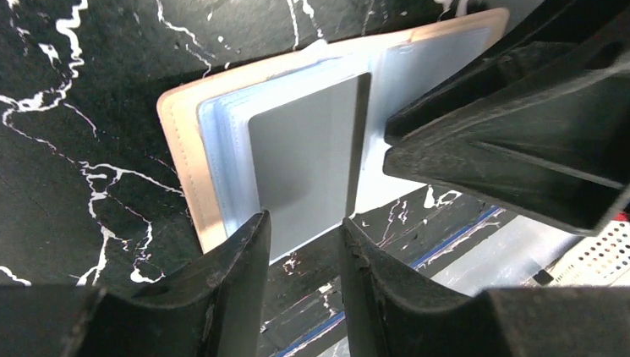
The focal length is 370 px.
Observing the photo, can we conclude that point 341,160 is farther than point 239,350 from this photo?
Yes

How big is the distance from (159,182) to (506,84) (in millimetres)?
139

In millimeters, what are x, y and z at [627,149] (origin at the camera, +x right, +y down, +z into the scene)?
(100, -9, 118)

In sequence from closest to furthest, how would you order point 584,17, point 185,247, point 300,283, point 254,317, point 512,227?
point 254,317
point 584,17
point 185,247
point 300,283
point 512,227

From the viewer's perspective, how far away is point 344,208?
0.195m

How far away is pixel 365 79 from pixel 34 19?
108 millimetres

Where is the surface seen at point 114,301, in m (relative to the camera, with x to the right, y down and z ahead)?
(-0.020, 0.012, 0.036)

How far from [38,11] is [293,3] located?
0.070 metres

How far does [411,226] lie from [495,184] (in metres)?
0.137

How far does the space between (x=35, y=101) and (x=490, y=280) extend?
581 millimetres

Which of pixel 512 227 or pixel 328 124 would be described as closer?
pixel 328 124

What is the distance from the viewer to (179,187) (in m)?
0.141

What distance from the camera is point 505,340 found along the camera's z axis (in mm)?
31

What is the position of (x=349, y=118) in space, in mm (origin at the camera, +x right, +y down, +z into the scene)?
(14, -25, 154)

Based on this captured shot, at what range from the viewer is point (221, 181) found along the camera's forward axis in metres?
0.136

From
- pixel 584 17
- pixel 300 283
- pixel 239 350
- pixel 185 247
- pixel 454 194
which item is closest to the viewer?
pixel 239 350

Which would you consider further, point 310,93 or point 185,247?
point 185,247

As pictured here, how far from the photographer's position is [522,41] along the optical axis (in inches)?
5.43

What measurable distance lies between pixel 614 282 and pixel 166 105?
0.830 meters

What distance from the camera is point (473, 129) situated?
129mm

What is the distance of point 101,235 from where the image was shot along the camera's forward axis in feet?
0.446

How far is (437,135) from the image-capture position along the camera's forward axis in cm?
13.4

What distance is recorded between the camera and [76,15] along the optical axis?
0.294 ft
